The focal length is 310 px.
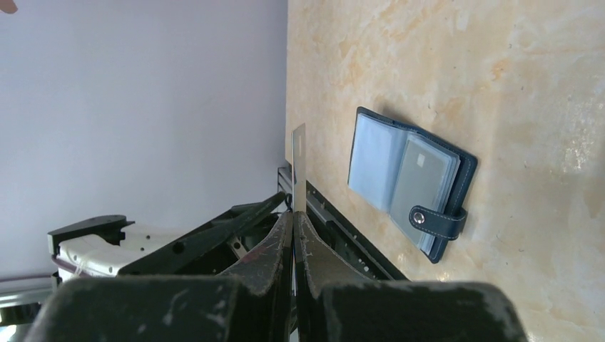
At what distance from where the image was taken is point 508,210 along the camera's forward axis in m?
0.208

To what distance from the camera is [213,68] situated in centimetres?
73.4

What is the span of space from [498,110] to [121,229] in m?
0.562

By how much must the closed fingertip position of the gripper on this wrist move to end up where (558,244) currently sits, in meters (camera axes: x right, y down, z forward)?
(0.155, 0.021, 0.030)

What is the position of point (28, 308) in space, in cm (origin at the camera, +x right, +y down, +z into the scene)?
(-69.1, 34.1, 77.0)

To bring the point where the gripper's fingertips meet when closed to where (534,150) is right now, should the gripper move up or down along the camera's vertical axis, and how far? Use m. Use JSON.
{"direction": "up", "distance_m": 0.034}

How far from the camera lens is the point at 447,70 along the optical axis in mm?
255

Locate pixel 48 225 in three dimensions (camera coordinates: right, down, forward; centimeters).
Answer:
(-60.9, 12.6, 73.1)

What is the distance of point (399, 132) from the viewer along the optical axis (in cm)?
30.0

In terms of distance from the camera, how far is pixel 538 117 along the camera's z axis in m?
0.186

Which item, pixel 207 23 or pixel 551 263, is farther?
pixel 207 23

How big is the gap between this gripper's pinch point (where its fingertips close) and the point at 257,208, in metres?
0.065

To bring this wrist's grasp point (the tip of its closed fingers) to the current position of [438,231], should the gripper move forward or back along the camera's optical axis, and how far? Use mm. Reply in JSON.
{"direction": "forward", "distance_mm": 98}

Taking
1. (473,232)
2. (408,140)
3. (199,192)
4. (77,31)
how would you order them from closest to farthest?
(473,232) → (408,140) → (77,31) → (199,192)

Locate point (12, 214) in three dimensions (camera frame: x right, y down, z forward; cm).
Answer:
(-66.4, 9.4, 69.7)

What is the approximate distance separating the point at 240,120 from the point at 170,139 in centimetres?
17.5

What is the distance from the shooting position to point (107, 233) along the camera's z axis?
49.9cm

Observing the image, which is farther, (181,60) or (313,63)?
(181,60)

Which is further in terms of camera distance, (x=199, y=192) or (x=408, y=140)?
(x=199, y=192)

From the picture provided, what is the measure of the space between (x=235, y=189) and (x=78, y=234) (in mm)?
404

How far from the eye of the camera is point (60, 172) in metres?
0.701

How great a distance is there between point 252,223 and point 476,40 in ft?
0.692

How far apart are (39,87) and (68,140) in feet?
0.384

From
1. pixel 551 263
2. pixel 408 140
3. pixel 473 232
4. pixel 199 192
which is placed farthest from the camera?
pixel 199 192

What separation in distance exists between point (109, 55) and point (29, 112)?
8.14 inches

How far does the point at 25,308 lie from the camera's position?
76.6cm

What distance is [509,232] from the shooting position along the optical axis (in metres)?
0.209
